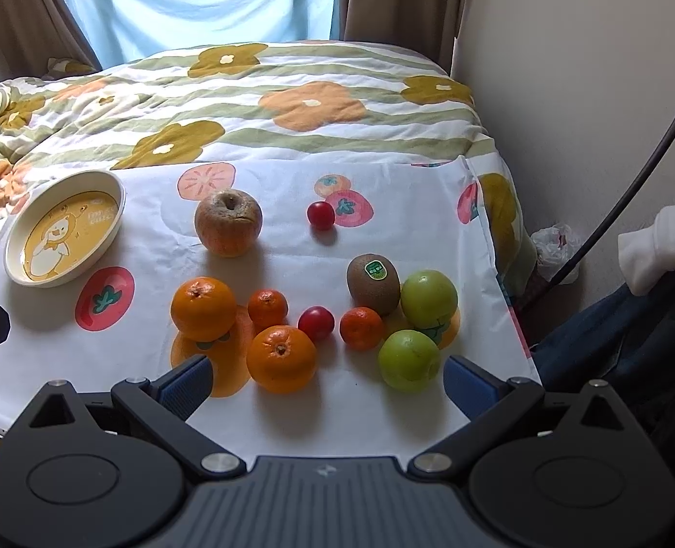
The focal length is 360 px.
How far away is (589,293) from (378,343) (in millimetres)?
695

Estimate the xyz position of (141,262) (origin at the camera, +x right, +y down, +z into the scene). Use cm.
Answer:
(-22.4, -1.4, 37.0)

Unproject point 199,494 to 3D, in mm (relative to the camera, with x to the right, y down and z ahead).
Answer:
(-22, 35, 47)

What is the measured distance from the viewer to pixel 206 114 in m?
0.848

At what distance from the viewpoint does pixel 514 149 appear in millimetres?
1005

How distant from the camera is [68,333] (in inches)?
12.19

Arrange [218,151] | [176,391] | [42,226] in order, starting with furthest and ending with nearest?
[218,151]
[42,226]
[176,391]

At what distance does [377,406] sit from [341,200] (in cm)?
25.2

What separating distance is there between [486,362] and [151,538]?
300 mm

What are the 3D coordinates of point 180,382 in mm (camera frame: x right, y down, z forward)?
(-48, 34, 101)

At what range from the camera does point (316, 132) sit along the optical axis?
2.747 feet

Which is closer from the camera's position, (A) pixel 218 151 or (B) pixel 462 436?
(B) pixel 462 436

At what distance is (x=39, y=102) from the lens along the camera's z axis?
0.900 m

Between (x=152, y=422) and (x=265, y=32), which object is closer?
(x=152, y=422)

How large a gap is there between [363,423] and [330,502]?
0.259 m

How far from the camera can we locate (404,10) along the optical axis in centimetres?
118.9

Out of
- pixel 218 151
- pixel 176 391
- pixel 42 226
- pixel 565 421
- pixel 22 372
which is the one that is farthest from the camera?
pixel 218 151

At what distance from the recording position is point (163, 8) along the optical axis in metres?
1.160

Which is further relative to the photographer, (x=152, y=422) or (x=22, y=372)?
(x=22, y=372)

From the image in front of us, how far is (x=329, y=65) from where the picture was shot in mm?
1042

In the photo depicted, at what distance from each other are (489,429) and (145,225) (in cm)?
44.0

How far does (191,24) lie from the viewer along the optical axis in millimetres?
1256

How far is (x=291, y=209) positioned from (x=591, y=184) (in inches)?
28.42
